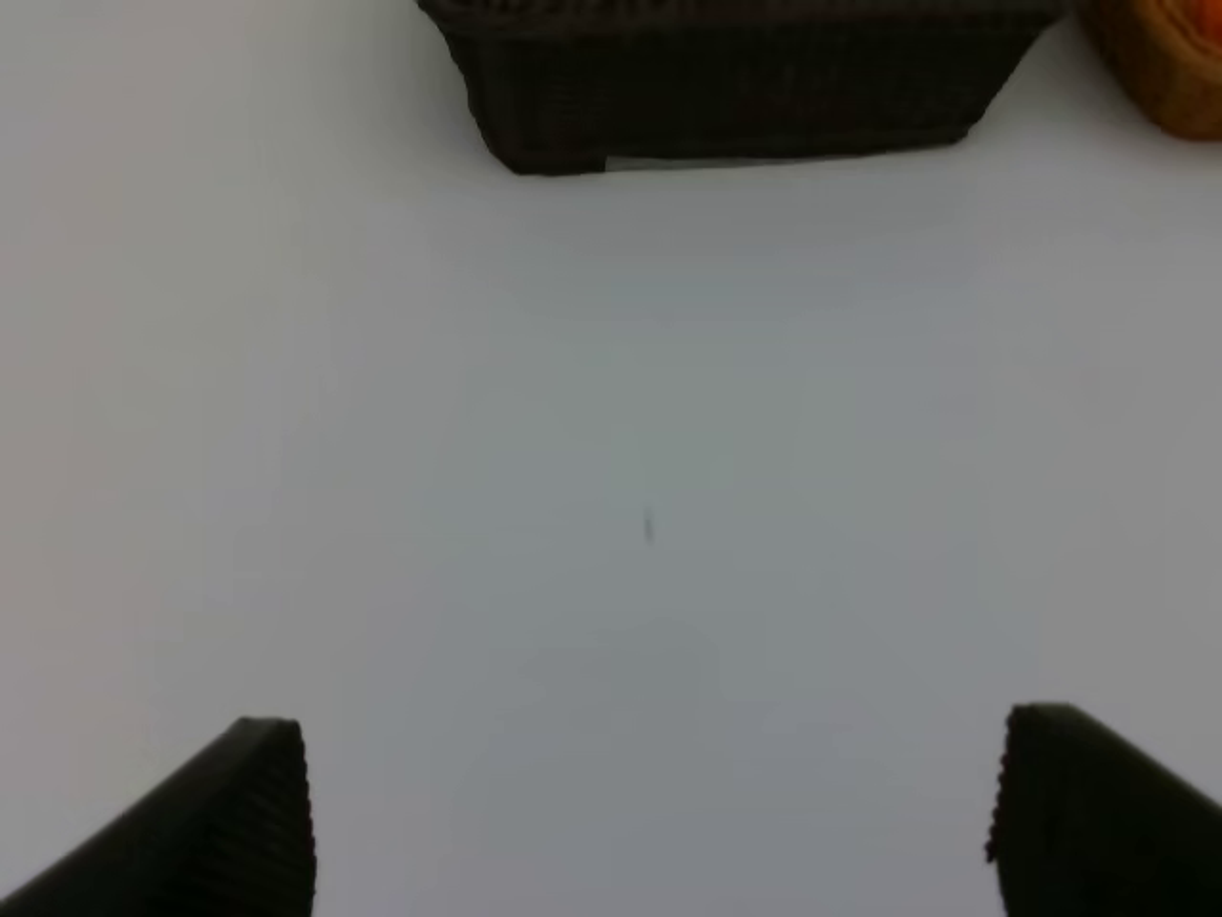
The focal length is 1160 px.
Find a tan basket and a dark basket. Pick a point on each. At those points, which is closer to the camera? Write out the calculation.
Tan basket: pixel (1165, 67), depth ~ 57.7 cm
Dark basket: pixel (736, 86), depth ~ 52.1 cm
Depths: 52.1 < 57.7
Closer: dark basket
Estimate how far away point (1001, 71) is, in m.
0.532
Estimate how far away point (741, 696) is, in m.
0.412
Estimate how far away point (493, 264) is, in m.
0.525
